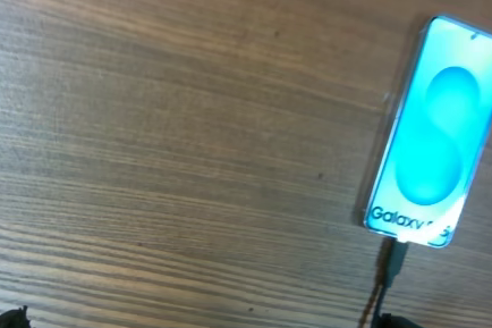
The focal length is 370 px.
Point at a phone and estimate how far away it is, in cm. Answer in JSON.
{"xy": [465, 56], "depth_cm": 24.2}
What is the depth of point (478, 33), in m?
0.241
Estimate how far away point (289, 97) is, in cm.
23.4
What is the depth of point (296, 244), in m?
0.251
